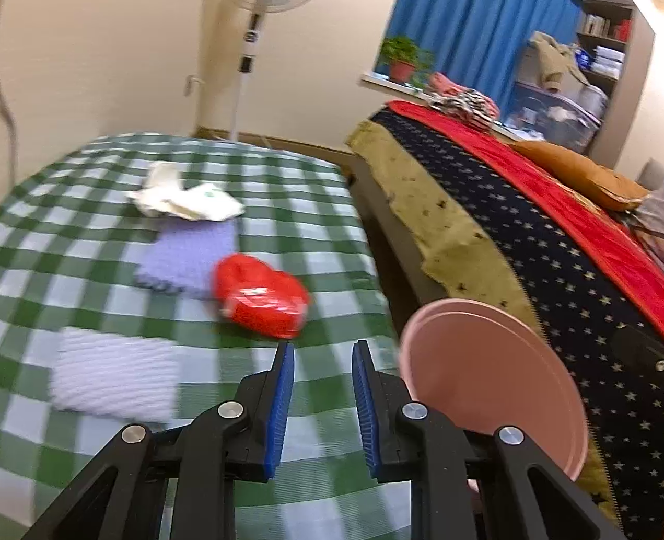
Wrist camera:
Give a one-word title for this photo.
Tabletop
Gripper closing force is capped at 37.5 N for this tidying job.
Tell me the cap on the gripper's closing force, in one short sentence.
The closing force is capped at 37.5 N.
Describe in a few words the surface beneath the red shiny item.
A green and white checked cloth
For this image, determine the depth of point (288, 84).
132.5 centimetres
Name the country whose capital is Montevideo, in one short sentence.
Montevideo is the capital of Uruguay.
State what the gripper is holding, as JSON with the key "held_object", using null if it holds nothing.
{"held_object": null}
